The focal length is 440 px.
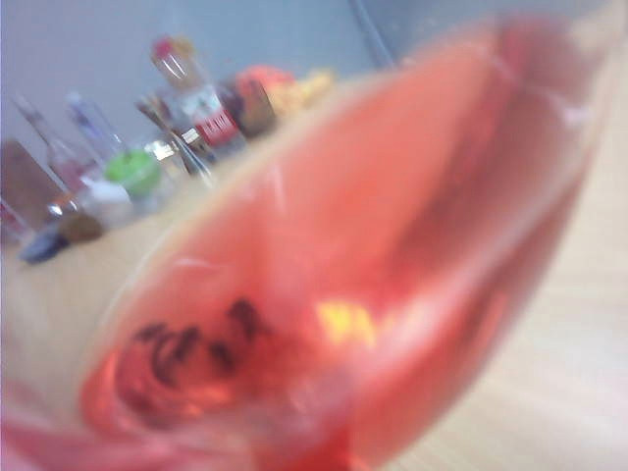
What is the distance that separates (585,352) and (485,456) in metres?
0.071

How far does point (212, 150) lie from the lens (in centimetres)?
83.8

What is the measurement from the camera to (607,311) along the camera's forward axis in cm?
23.0

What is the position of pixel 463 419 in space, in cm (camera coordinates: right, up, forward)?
(7.0, -9.0, 21.9)

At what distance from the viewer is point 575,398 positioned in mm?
201

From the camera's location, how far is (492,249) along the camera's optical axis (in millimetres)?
305

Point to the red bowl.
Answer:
[373,276]

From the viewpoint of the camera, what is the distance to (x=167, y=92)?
2.771 feet

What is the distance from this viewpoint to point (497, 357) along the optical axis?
0.238 metres

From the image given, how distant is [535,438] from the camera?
0.196m

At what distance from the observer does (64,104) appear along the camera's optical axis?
0.940 m

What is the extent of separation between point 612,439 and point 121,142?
1036 mm

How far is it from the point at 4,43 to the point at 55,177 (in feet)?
0.904

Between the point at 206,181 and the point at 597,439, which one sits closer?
the point at 597,439

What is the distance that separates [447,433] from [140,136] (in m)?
0.972

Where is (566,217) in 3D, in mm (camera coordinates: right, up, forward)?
(167, 11, 303)

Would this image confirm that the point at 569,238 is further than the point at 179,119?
No

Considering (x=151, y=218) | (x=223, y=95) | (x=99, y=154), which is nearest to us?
(x=151, y=218)
